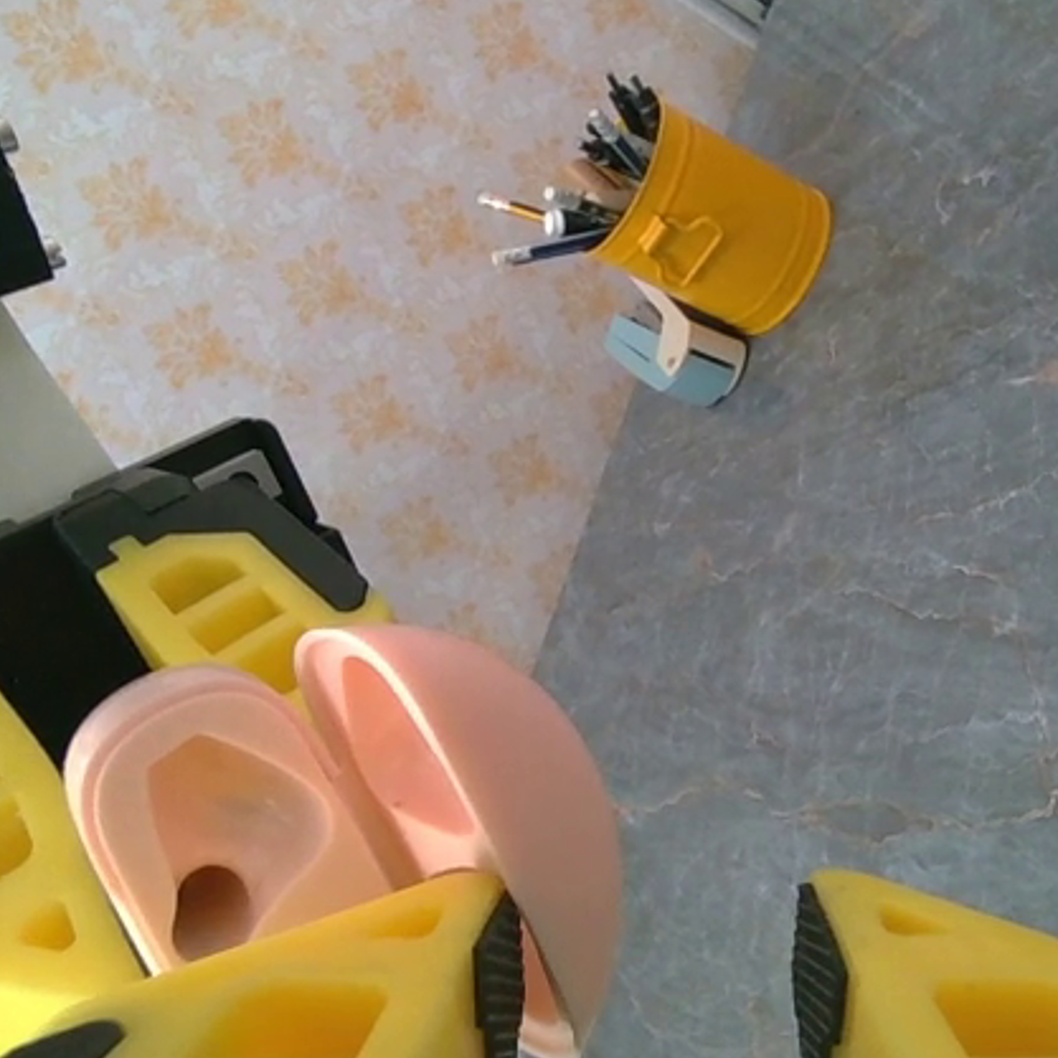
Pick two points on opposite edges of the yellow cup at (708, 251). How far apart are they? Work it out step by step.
Real size ≈ 8.6 cm
Opposite edges: (683, 303), (756, 157)
Size in pixels = √((756 - 683)² + (303 - 157)²) = 163 px
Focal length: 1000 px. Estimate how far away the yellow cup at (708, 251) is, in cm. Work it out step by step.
Depth = focal length × real size / size in pixels = 1000 × 8.6 / 163 = 52.8 cm
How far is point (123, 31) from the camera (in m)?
0.610
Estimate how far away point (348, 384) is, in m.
0.706
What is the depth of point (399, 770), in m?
0.094
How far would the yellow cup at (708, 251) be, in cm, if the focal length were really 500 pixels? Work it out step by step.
Depth = focal length × real size / size in pixels = 500 × 8.6 / 163 = 26.4 cm
